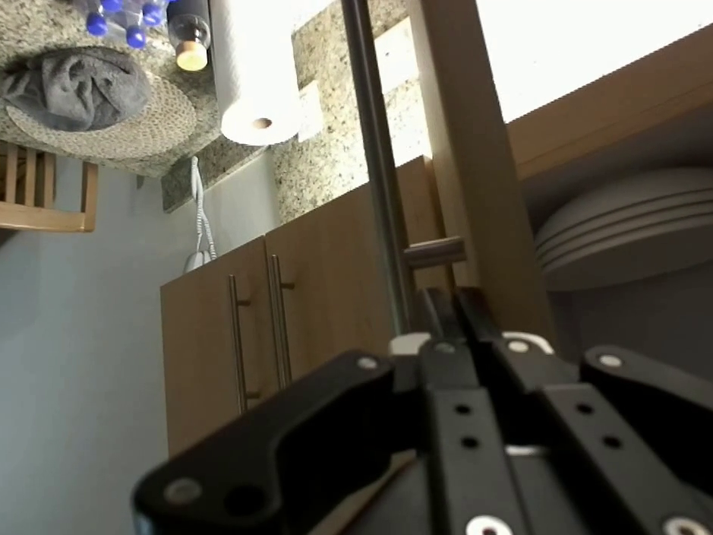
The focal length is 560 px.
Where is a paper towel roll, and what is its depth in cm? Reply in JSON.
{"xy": [255, 74], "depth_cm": 99.0}
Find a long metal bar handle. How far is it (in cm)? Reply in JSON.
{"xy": [238, 302], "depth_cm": 76.6}
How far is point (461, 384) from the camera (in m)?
0.113
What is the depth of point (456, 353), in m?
0.127
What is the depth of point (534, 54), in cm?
86.6
